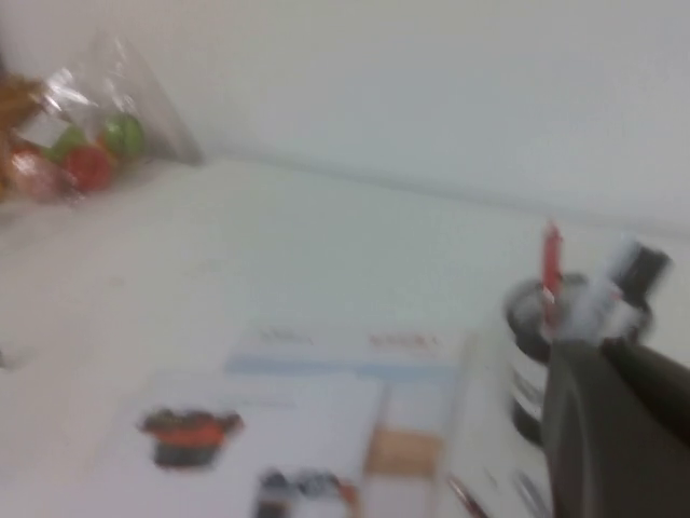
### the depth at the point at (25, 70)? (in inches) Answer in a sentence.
The depth of the point at (25, 70) is 47.2 inches.

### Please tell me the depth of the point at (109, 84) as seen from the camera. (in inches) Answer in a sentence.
The distance between the lens and the point at (109, 84) is 42.4 inches.

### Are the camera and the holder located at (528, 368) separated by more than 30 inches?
No

